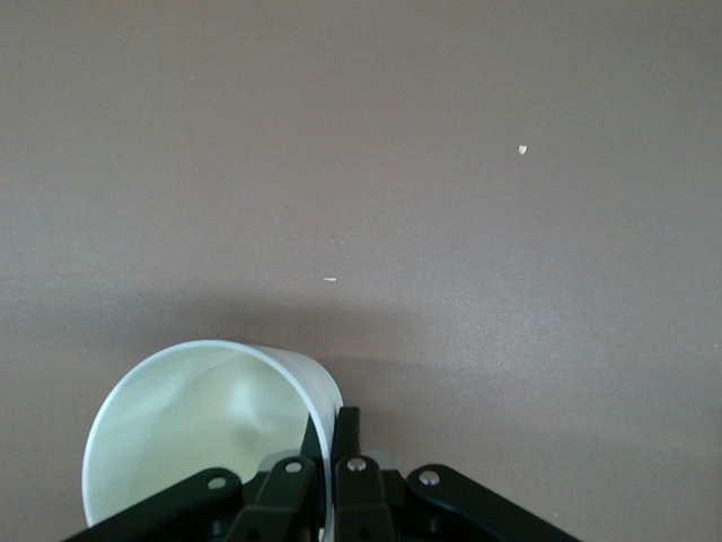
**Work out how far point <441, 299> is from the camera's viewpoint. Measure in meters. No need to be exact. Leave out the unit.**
0.23

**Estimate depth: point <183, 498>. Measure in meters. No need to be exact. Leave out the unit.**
0.10

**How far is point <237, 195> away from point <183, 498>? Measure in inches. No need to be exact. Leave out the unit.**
7

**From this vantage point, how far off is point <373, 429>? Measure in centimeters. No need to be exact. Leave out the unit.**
22

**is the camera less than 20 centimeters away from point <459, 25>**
No

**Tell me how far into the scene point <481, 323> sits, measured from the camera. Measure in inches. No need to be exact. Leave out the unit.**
9

